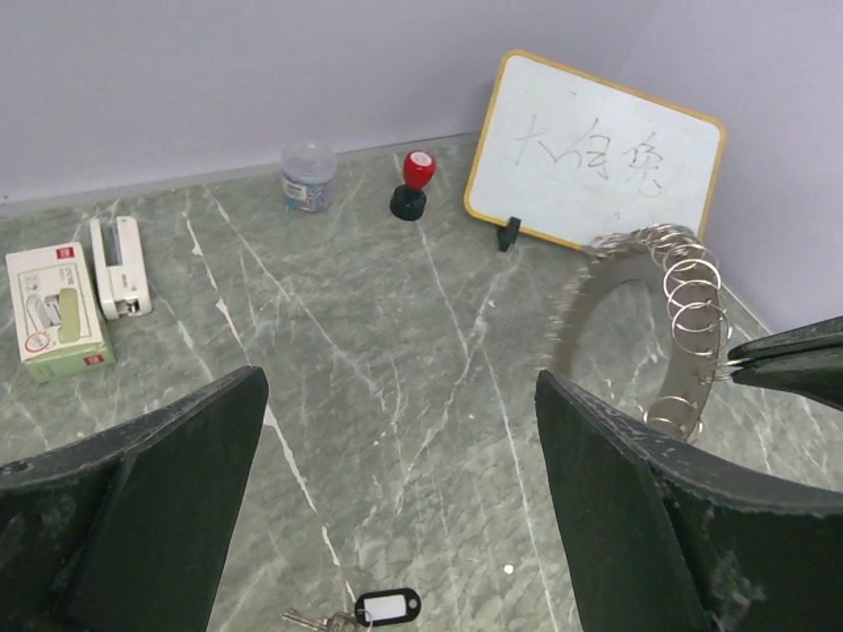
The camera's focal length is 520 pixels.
- Suppose two grippers wait at opposite side edges of the image. Which one, left or right, has the longer reach to the white stapler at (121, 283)?
- Right.
- Would a sideways shift to the camera's left take the gripper away from or toward the white stapler?
- Toward.
